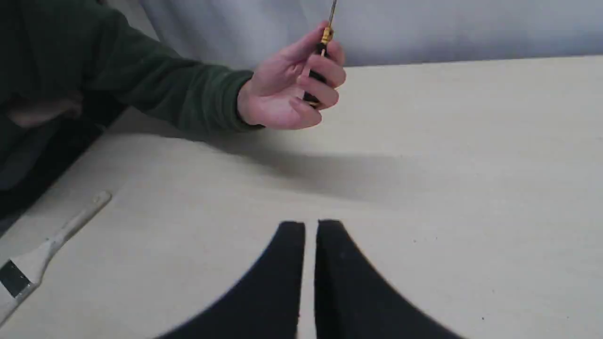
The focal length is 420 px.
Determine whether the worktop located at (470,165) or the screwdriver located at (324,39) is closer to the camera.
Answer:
the screwdriver
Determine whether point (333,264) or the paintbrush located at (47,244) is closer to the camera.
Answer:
point (333,264)
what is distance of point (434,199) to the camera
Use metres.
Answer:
0.487 m
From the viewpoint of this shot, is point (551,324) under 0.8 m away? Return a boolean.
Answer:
true
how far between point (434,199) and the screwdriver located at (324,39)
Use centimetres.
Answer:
22.2 cm
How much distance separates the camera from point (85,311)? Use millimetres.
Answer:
534 mm
